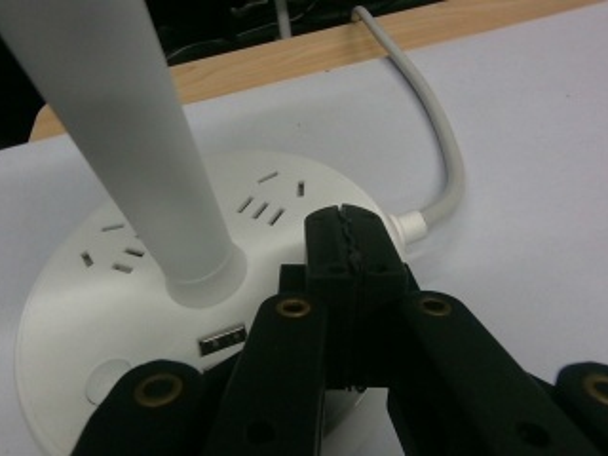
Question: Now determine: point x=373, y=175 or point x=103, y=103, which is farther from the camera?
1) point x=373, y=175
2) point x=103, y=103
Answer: 1)

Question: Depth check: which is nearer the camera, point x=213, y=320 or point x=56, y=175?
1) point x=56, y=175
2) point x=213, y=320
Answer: 2)

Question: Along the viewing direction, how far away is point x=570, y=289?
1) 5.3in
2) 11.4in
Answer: 1)

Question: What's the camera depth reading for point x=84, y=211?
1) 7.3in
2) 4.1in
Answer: 1)

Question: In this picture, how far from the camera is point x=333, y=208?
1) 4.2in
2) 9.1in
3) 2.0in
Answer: 1)

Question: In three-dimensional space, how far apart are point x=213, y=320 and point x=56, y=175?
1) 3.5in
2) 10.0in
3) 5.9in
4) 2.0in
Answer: 3)

